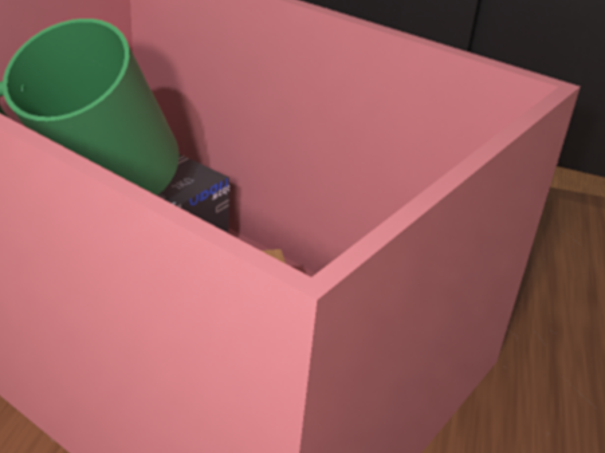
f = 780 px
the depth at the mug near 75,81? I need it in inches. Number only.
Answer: 21.9
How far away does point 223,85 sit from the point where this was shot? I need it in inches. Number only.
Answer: 24.5
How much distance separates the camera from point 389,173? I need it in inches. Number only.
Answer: 22.0
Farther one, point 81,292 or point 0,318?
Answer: point 0,318
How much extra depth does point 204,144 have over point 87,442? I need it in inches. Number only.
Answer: 8.1
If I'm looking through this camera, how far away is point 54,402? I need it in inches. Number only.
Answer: 18.3
